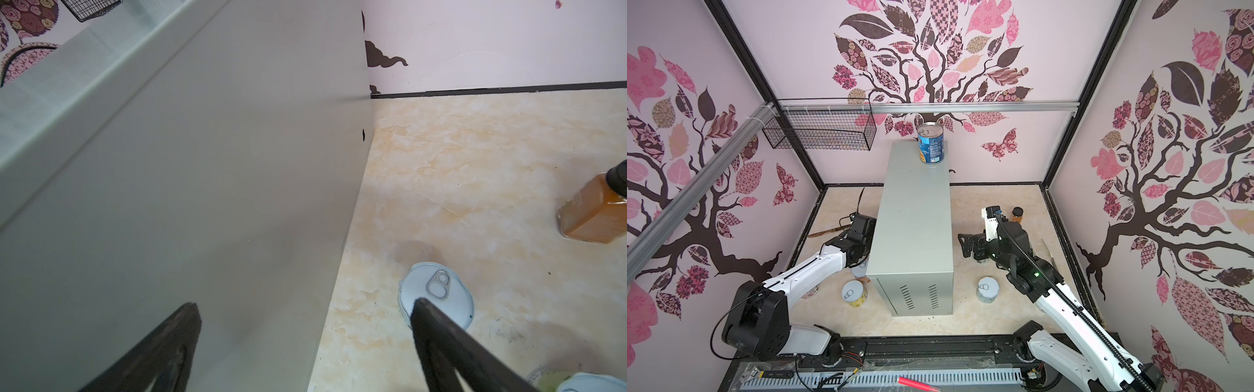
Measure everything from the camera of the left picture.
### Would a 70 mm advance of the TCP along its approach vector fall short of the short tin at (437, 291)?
Yes.

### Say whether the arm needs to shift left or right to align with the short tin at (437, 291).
Easy: right.

